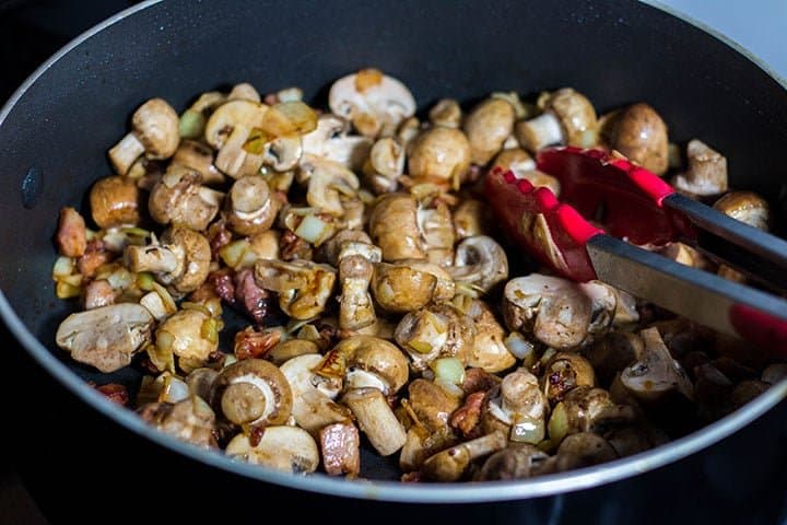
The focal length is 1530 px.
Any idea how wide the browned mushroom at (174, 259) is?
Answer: 2.6 centimetres
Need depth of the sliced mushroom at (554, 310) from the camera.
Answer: 60.0 centimetres
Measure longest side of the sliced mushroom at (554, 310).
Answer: 4.3 centimetres
